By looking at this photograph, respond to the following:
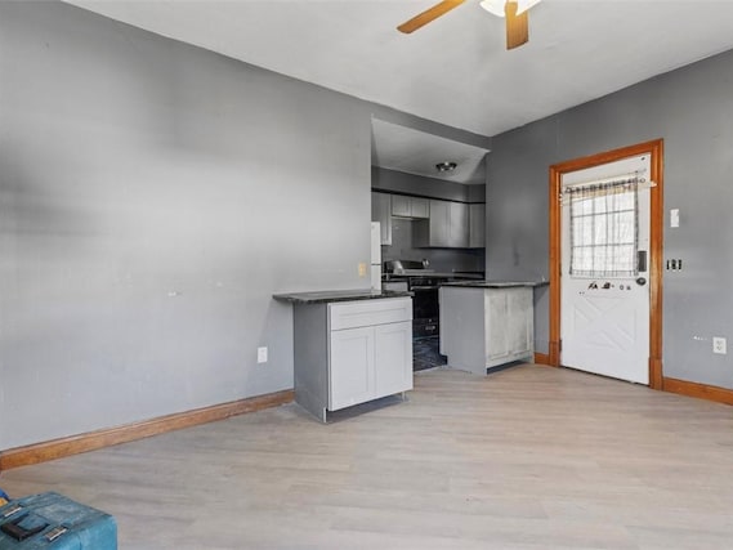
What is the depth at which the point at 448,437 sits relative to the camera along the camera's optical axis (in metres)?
2.28

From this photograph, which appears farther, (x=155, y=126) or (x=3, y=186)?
(x=155, y=126)

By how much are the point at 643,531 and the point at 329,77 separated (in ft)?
10.8

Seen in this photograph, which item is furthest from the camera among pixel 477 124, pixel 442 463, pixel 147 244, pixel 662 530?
pixel 477 124

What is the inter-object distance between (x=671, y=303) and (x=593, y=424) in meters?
1.36

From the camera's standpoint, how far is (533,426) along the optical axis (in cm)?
239

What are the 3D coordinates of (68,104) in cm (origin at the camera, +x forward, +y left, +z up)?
(219, 166, 95)

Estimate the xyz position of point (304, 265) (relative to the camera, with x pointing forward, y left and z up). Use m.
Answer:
(3.07, 0.49, 0.07)

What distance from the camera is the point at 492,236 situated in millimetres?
4490

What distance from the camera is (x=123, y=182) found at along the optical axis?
2.34 meters

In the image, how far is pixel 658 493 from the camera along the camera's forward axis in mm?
1635

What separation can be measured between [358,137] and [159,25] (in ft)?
5.22

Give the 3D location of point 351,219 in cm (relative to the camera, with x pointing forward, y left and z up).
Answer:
(332, 13, 48)

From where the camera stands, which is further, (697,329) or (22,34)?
(697,329)

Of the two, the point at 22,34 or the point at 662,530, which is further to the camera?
the point at 22,34

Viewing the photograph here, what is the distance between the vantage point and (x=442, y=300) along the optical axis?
3988 millimetres

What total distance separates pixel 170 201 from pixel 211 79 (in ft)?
3.00

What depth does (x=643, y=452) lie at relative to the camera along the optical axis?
2.01 meters

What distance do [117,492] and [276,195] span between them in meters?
2.01

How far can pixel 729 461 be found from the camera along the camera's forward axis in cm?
189

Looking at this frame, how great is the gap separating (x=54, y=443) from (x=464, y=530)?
2.18 m

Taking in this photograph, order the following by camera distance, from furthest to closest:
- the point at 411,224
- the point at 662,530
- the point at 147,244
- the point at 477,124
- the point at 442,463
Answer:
the point at 411,224 → the point at 477,124 → the point at 147,244 → the point at 442,463 → the point at 662,530

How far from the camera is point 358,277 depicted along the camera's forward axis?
338 cm
